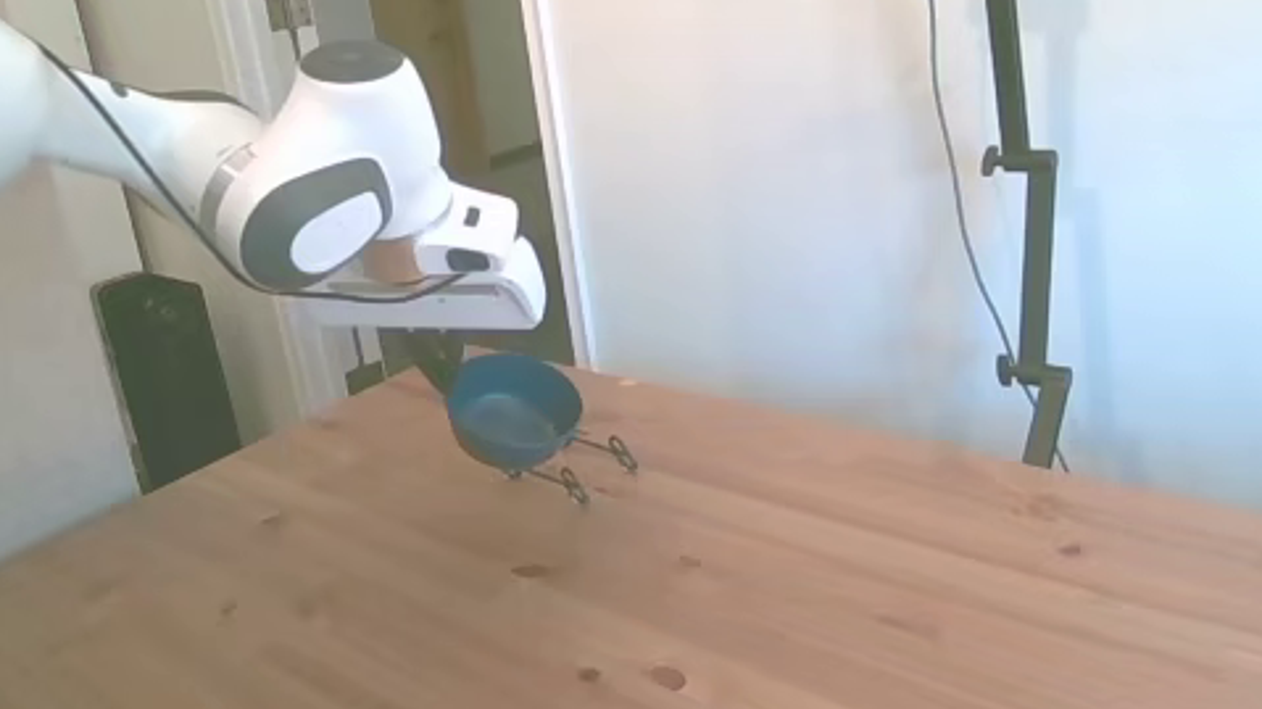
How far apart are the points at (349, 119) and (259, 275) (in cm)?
11.4
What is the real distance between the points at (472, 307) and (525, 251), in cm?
6.3
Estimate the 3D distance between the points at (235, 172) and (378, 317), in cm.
21.5
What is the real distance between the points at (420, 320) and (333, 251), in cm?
17.1
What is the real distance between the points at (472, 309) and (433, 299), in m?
0.032
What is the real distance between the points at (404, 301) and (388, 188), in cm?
14.9
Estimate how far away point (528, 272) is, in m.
0.795
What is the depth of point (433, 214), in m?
0.750
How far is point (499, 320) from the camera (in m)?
0.825
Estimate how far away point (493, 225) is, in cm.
77.9
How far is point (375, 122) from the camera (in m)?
0.681
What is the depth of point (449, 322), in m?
0.833
